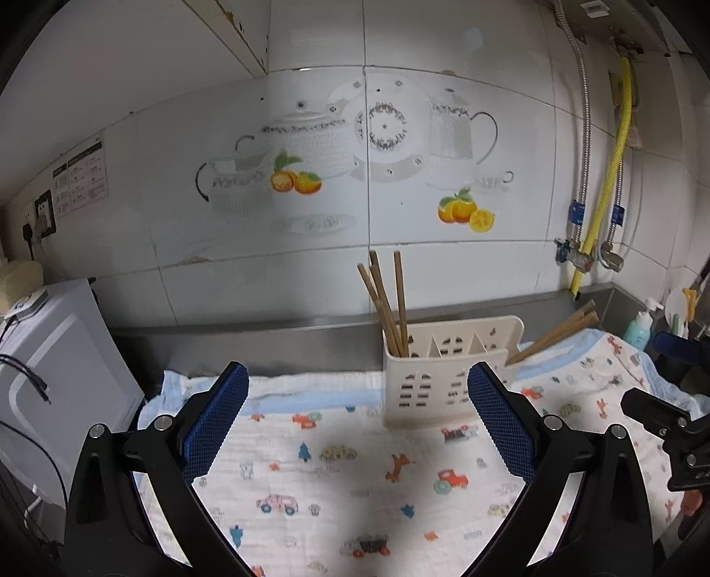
In this image, the depth of the spot at (488, 449) is roughly 0.299 metres.
From the lens, the spot at (329, 60) is about 0.257 metres away.
From the viewpoint of this photo, the spot at (127, 250) is 0.322 metres away.
The camera is separated from the spot at (297, 406) by 0.390 metres.
The image puts the spot at (471, 508) at a depth of 0.226 metres.
By my estimate, the spot at (417, 478) is 0.278 metres from the camera.
In this image, the depth of the spot at (308, 222) is roughly 0.353 metres.
